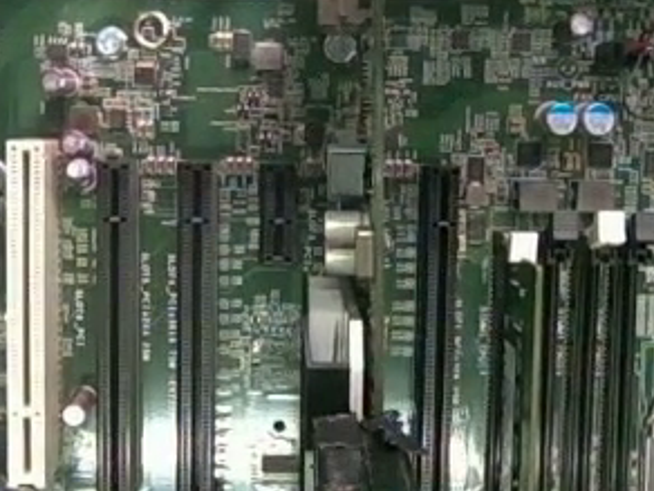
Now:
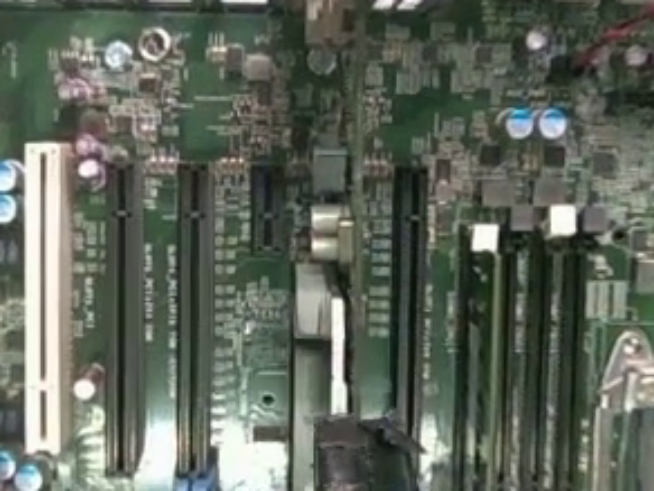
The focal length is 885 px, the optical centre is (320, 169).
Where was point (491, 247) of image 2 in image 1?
[530, 258]
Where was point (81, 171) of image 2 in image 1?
[70, 171]
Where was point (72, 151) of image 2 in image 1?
[59, 148]
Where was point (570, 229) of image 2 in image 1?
[619, 237]
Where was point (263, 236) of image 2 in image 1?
[273, 244]
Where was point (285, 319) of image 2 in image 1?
[297, 337]
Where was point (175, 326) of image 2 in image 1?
[176, 344]
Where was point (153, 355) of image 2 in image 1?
[151, 376]
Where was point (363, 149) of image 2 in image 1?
[385, 146]
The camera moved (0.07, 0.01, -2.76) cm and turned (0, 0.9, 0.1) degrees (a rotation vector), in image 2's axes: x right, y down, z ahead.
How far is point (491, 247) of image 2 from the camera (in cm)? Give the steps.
In image 1: (530, 258)
Lens distortion: small
Corrected for the turn = (530, 258) rotated by (0, -0.9, -0.1) degrees = (516, 257)
Shift in x = 516 − 491 = 25 px
Pixels from centre = 516 − 320 = 196 px
Depth = (focal length × move right − pixels from centre × move ahead) ÷ shift = (885 × 0.07 − 196 × (-2.76)) ÷ 25 = (61.95 − (-540.96)) ÷ 25 = 602.91 ÷ 25 = 24.1 cm
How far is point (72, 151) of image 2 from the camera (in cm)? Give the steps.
In image 1: (59, 148)
Lens distortion: small
Corrected for the turn = (59, 148) rotated by (0, -0.9, -0.1) degrees = (44, 148)
Shift in x = 44 − 72 = -28 px
Pixels from centre = 44 − 320 = -276 px
Depth = (focal length × move right − pixels from centre × move ahead) ÷ shift = (885 × 0.07 − (-276) × (-2.76)) ÷ (-28) = (61.95 − 761.76) ÷ (-28) = -699.81 ÷ (-28) = 25.0 cm
